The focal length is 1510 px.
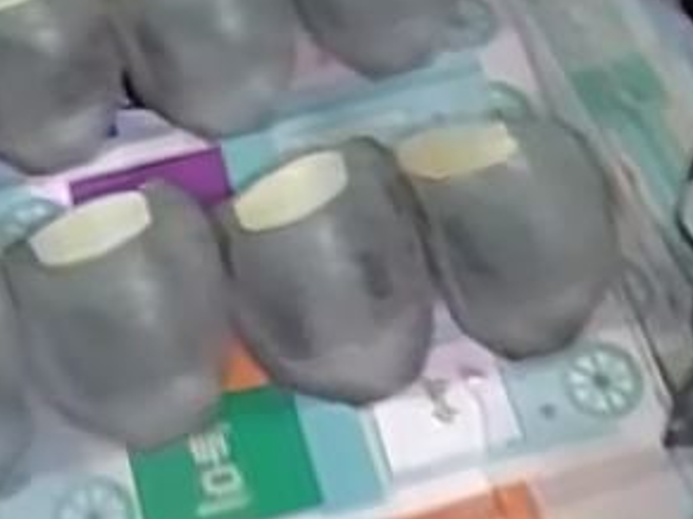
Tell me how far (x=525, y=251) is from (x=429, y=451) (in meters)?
0.12

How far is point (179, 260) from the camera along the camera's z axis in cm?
76.0

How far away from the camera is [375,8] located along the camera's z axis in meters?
0.87

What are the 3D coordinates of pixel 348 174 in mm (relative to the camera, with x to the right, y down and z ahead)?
(1, -44, 789)

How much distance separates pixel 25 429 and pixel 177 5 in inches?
10.43

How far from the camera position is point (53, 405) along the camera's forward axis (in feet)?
2.44

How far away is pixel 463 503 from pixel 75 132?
30.3cm

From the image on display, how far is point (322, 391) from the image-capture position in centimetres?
76.2

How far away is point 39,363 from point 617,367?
293 millimetres

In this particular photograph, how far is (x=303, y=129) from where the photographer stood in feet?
2.76

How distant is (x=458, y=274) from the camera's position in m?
0.78

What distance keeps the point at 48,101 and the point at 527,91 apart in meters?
0.27

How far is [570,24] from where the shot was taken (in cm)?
88.7

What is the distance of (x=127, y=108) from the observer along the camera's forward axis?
0.84 meters

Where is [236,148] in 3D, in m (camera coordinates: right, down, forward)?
(-0.061, -0.062, 0.839)

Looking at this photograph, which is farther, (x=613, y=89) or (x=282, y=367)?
(x=613, y=89)

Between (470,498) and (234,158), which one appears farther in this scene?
(234,158)

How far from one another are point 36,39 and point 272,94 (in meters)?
0.14

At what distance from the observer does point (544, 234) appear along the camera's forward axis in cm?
79.8

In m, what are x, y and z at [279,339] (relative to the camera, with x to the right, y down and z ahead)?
(-0.034, 0.040, 0.766)
